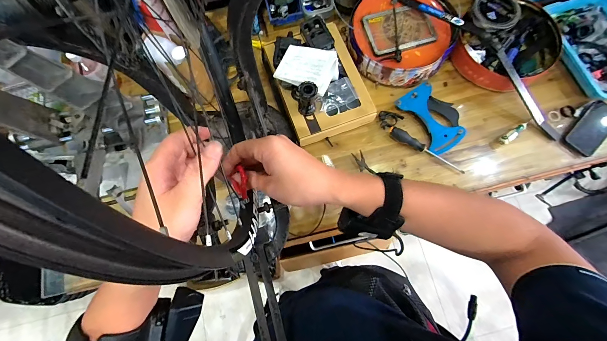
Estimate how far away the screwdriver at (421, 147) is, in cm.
70.7
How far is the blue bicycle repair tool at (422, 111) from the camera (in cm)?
73.1
